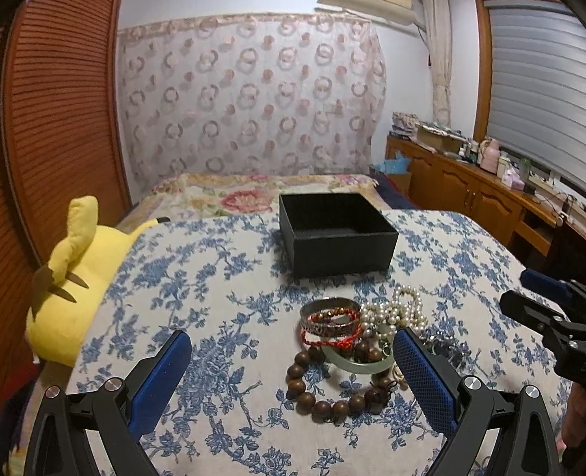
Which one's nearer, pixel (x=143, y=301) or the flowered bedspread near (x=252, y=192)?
pixel (x=143, y=301)
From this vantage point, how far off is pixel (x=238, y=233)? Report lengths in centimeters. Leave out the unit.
38.2
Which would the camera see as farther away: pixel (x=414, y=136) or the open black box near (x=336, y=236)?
pixel (x=414, y=136)
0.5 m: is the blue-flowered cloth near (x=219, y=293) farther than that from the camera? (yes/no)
no
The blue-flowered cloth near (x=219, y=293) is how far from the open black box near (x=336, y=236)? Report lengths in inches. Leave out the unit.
5.7
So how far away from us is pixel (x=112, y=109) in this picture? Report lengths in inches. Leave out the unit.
34.2
